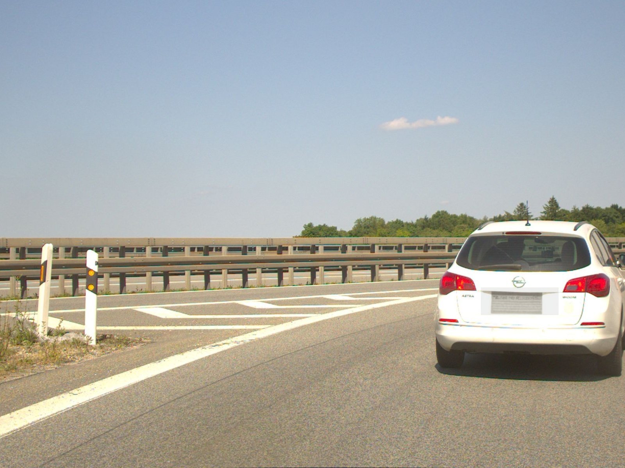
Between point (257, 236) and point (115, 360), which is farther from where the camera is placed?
point (257, 236)

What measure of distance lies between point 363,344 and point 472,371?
2.64m

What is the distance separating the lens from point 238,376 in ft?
40.3

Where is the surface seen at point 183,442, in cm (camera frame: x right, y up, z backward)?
(-85, -136, -881)

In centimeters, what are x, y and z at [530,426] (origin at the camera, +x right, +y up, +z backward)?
(162, -142, -994)

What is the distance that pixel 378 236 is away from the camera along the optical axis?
3495 cm

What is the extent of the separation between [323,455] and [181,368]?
4526 millimetres

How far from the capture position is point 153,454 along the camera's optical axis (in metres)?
8.38

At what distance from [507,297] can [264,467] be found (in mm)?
4235

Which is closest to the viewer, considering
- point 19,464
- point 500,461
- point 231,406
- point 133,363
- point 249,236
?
point 19,464

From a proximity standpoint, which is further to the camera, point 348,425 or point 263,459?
point 348,425

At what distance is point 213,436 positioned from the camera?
30.0 ft

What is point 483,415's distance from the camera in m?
10.3

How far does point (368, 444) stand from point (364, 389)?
281 cm

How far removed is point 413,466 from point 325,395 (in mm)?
3118

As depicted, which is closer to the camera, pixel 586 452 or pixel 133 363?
pixel 586 452

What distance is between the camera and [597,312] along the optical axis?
11.8m

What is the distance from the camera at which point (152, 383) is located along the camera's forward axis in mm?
11769

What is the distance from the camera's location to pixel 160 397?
10.9 meters

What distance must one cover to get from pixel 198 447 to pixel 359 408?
2246 millimetres

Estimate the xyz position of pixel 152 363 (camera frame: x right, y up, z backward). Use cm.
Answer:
(-157, -126, -1314)

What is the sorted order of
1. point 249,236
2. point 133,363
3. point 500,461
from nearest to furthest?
point 500,461, point 133,363, point 249,236

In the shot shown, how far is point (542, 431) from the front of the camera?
9539mm
